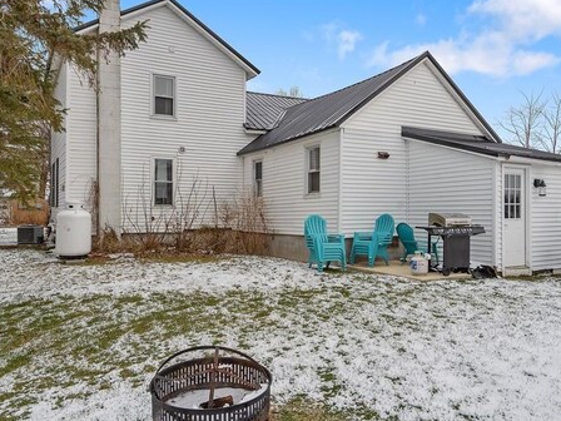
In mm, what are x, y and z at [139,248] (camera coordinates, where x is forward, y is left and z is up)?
(11357, 3705, -1007)

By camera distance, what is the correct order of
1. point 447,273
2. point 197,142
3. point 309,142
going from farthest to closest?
point 197,142
point 309,142
point 447,273

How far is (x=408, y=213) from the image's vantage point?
412 inches

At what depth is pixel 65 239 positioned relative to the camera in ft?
33.1

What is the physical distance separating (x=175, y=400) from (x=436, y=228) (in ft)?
21.5

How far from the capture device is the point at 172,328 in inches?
198

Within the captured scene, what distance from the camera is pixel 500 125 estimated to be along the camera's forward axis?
87.2ft

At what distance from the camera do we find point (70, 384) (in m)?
3.75

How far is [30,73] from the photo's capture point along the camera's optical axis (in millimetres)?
4850

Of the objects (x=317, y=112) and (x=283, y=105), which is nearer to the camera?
(x=317, y=112)

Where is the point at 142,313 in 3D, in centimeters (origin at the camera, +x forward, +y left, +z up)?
(567, 182, -136)

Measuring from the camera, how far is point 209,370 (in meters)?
3.28

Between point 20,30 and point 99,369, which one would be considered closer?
point 99,369

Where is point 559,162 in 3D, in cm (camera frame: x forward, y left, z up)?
(907, -605, 105)

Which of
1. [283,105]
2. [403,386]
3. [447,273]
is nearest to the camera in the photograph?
[403,386]

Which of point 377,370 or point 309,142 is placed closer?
point 377,370

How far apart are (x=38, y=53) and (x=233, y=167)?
331 inches

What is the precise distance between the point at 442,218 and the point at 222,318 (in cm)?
504

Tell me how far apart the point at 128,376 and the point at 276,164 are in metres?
8.77

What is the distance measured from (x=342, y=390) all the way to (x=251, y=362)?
885 mm

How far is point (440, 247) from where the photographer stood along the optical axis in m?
9.34

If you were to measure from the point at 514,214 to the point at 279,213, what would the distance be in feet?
18.9

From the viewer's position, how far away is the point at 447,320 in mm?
5358
